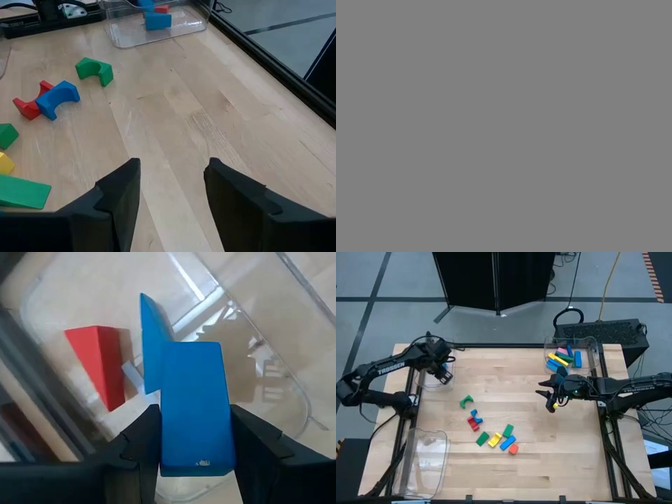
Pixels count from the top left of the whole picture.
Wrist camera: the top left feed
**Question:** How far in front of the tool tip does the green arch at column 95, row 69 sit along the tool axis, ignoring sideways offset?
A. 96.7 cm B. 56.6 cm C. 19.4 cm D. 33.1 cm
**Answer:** D

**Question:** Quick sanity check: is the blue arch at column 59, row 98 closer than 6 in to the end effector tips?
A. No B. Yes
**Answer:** A

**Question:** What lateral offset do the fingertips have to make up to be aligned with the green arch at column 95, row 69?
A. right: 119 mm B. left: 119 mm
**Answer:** B

